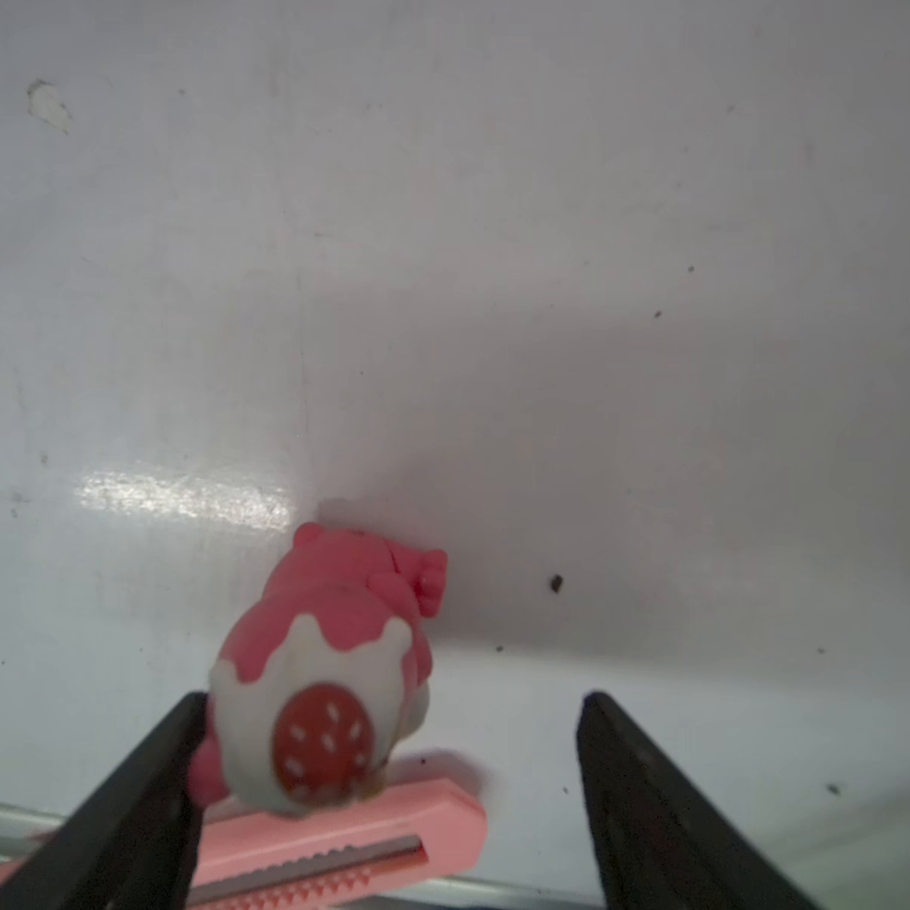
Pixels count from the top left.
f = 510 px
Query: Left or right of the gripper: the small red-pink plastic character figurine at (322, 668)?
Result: Left
